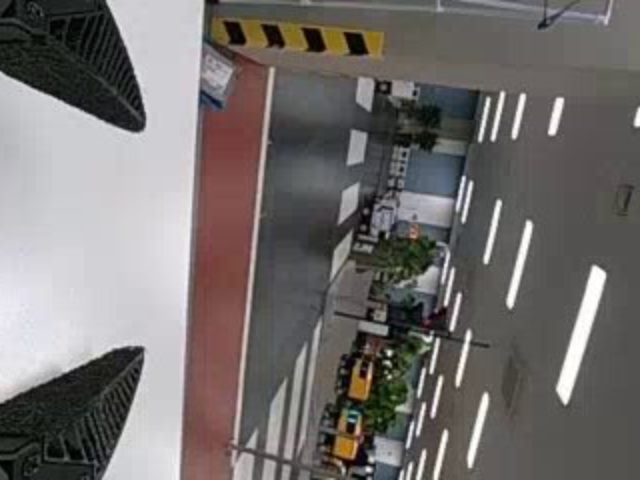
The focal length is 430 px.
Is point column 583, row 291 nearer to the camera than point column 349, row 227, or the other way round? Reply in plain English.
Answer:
Point column 583, row 291 is nearer.
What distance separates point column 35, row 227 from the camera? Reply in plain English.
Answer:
Estimated at 0.9 feet.
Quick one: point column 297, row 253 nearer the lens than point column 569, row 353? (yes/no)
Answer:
No
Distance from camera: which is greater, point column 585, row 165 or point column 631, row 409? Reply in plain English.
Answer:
Point column 585, row 165.
